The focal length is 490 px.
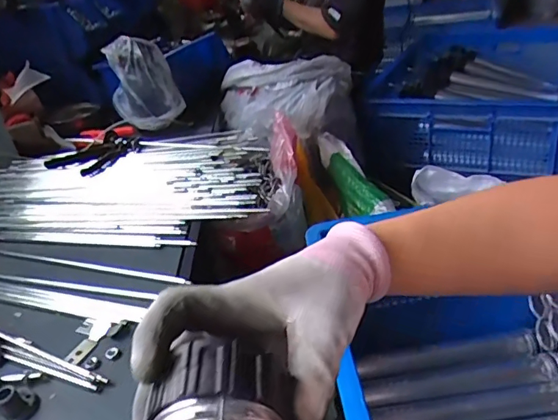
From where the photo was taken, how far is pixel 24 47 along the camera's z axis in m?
1.216

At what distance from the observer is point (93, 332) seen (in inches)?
22.14

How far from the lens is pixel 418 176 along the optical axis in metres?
1.110

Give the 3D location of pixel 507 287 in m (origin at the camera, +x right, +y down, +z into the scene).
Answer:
(0.162, 0.055, 0.345)

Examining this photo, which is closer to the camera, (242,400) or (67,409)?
(242,400)

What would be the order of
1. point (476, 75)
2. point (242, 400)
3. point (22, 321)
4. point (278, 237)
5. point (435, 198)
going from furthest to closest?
1. point (476, 75)
2. point (435, 198)
3. point (278, 237)
4. point (22, 321)
5. point (242, 400)

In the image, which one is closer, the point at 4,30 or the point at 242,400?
the point at 242,400

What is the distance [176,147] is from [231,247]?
10.20 inches

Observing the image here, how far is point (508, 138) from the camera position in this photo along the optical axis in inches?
51.02

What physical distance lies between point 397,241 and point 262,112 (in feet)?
3.147

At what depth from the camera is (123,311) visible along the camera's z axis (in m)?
0.581

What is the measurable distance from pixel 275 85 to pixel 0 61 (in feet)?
2.281

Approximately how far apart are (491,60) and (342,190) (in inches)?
59.62

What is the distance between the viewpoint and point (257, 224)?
2.954ft

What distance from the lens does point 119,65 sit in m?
1.121

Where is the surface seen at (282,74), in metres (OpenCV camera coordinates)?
(0.011, -0.372, 1.340)

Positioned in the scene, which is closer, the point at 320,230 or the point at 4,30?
the point at 320,230

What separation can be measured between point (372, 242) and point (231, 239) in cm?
64.6

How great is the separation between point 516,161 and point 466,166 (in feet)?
0.472

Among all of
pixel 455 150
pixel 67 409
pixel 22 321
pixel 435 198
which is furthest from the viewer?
pixel 455 150

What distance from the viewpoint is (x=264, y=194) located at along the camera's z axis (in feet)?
3.504

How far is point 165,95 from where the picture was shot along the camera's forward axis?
1.175 metres

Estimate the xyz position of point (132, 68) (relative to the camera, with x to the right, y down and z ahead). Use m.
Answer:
(-0.338, -0.326, 1.124)
